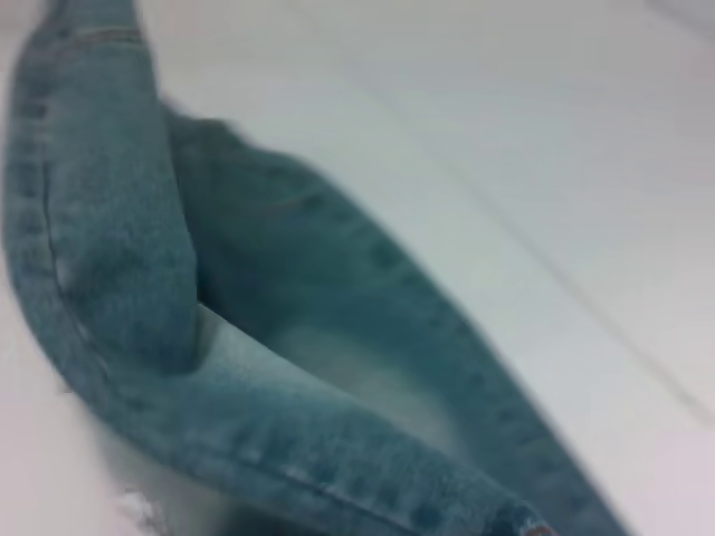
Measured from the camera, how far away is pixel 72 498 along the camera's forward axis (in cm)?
32.6

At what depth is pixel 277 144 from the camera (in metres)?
0.602

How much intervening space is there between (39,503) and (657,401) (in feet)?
1.168

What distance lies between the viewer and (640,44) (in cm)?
93.0

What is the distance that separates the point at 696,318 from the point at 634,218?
12.4cm

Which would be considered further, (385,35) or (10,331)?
(385,35)

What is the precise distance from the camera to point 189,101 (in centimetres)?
63.9

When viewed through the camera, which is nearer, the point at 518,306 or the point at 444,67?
the point at 518,306

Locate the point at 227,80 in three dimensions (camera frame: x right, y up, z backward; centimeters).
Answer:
(-13.8, 18.9, -68.2)

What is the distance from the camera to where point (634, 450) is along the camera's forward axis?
39.8 centimetres

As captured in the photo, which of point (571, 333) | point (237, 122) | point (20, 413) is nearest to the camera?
point (20, 413)

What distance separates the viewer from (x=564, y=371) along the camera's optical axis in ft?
1.440

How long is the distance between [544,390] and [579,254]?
0.160 metres

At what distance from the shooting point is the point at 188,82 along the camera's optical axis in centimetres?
66.7

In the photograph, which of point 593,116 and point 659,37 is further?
point 659,37

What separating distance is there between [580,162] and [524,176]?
73mm

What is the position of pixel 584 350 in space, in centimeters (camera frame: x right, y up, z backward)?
(14.8, -5.4, -45.7)

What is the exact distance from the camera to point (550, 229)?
1.850 ft

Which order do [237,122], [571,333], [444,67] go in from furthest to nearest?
[444,67]
[237,122]
[571,333]

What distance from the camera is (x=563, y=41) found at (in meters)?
0.900

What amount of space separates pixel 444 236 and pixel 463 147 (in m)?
0.151

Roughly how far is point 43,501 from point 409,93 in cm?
53.9

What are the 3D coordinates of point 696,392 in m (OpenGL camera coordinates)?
(0.214, -0.080, -0.441)
